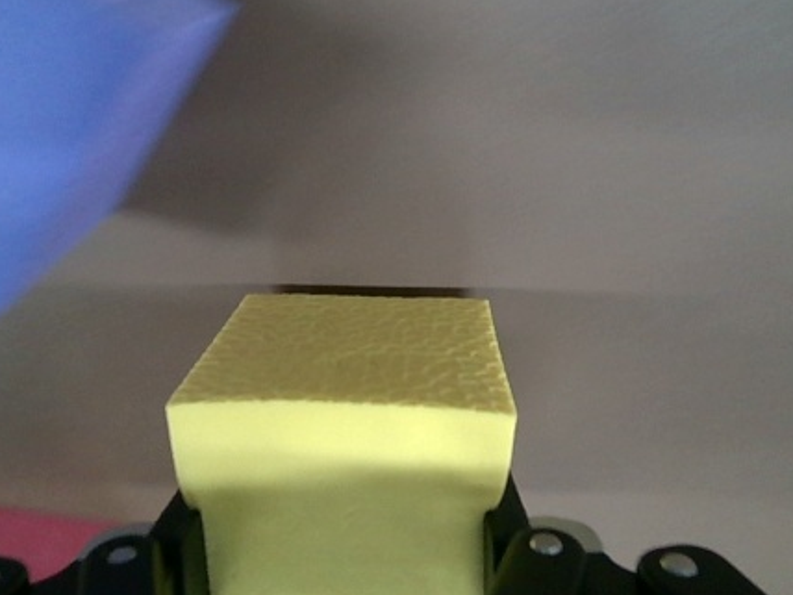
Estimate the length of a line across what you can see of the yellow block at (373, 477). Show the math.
Real span ~ 5.5 cm
Edges: (178, 477), (506, 477)
Span in pixels = 506 - 178 = 328 px
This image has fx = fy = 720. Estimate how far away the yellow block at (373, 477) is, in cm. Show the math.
Distance from the camera = focal length * real span / span in pixels = 720 * 5.5 / 328 = 12.1 cm
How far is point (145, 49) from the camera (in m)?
0.115
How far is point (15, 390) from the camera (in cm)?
19.5
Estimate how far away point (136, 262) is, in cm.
18.4
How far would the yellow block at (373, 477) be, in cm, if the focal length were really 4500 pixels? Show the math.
Distance from the camera = focal length * real span / span in pixels = 4500 * 5.5 / 328 = 75.5 cm
